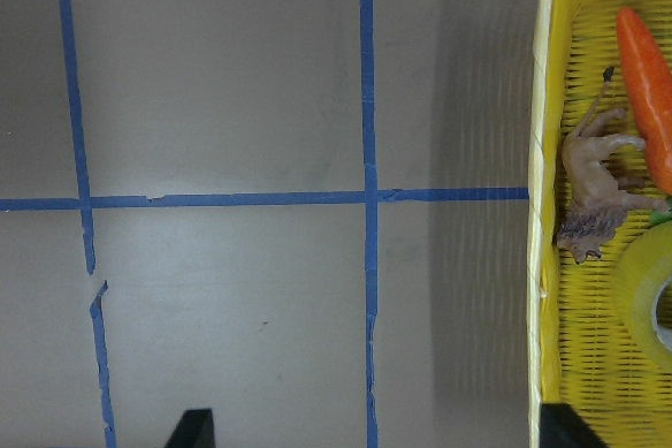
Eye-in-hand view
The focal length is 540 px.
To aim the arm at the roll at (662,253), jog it 0.220 m to the right and 0.013 m up.
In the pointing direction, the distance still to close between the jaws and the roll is 0.222 m.
